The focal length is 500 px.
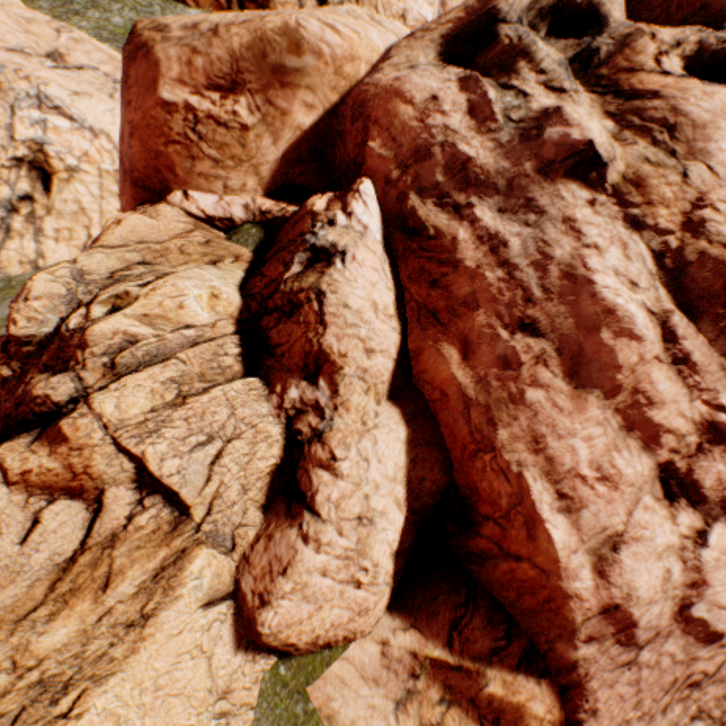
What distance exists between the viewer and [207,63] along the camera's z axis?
6.88 m

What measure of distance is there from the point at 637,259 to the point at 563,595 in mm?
3567

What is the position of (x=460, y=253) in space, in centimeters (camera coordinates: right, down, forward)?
(117, -132, 583)

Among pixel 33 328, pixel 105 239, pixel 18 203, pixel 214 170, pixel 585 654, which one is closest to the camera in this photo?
pixel 585 654

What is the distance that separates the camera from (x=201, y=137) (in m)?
7.23

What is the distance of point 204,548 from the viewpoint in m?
5.54

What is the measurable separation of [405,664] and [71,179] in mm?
20789

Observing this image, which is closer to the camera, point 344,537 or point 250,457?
point 344,537

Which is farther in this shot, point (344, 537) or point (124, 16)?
point (124, 16)

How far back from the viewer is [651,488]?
490cm

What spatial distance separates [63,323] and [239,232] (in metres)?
2.50

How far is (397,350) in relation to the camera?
20.4 feet

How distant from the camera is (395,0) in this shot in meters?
56.8

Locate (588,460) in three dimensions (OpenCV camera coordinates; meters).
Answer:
(2.29, 0.97, 4.97)

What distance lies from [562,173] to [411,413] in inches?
134

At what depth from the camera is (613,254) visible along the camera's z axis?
527 cm

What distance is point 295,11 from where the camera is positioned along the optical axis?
6.78m

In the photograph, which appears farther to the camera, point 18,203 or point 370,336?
point 18,203

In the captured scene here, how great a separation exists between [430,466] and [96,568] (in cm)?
364

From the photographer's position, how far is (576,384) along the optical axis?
513cm

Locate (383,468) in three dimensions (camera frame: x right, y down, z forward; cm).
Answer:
(25, 116, 571)

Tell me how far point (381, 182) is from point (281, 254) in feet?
5.50

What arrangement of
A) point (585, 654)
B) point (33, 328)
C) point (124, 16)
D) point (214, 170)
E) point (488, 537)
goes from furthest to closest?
point (124, 16) → point (214, 170) → point (33, 328) → point (488, 537) → point (585, 654)
